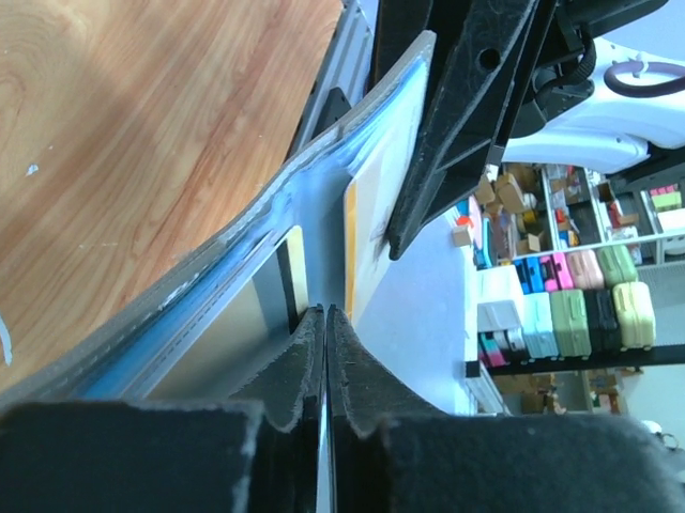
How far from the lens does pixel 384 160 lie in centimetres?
13.5

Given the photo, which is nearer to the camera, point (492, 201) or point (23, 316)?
point (23, 316)

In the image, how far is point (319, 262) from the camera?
12.7 cm

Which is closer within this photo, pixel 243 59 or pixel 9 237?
pixel 9 237

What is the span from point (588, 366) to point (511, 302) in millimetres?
865

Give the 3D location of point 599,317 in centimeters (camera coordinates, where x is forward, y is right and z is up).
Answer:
(380.7, 209.8, -50.3)

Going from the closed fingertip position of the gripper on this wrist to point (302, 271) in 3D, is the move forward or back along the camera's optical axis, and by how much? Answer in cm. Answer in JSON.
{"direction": "back", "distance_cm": 2.6}

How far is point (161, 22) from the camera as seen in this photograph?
297mm

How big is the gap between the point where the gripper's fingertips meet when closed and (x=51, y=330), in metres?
0.136

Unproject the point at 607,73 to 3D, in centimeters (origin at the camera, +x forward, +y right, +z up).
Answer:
(34.1, 19.3, 13.4)

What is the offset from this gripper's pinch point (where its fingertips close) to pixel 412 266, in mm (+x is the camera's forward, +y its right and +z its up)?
(488, 100, 5)

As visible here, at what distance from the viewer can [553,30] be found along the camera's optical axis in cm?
26.0

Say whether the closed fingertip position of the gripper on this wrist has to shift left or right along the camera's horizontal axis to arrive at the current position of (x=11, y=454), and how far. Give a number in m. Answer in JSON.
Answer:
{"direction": "left", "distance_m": 0.018}

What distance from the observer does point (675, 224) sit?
157.75 inches

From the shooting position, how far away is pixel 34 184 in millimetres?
207

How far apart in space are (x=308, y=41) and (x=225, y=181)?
238 millimetres

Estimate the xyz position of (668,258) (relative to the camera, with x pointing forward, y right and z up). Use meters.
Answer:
(4.106, 2.861, -0.015)

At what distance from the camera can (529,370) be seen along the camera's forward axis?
13.386ft

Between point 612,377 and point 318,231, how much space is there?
4676mm

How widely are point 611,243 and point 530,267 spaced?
27.22 inches

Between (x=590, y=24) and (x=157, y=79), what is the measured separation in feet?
0.836

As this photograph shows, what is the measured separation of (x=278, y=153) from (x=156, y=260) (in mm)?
170

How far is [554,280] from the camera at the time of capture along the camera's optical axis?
13.388ft

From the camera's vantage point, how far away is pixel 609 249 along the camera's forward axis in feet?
13.109

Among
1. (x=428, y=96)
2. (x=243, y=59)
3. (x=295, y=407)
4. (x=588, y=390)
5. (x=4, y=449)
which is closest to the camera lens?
(x=4, y=449)

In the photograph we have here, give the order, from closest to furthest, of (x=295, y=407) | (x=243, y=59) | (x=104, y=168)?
(x=295, y=407), (x=104, y=168), (x=243, y=59)

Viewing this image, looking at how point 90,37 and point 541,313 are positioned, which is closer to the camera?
point 90,37
